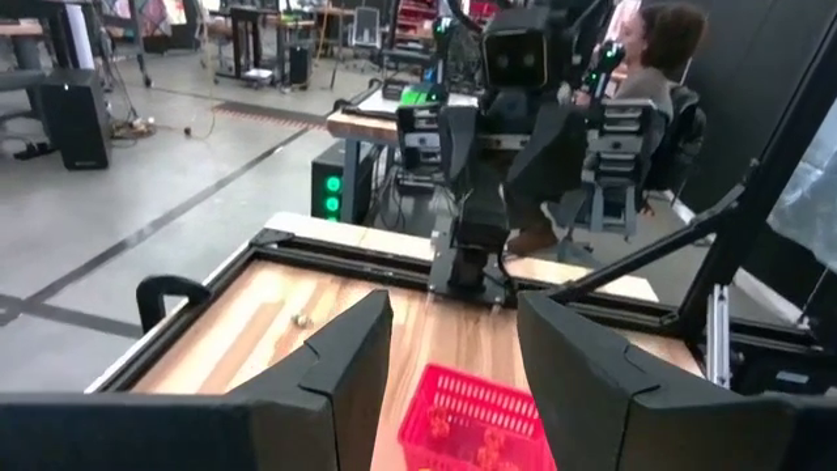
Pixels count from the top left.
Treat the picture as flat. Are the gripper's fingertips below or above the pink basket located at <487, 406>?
above
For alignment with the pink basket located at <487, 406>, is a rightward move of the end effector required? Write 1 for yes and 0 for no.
1
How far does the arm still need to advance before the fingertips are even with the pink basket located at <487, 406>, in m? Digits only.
0.293
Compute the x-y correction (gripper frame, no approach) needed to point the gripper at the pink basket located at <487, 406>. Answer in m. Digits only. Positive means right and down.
(0.064, 0.290)
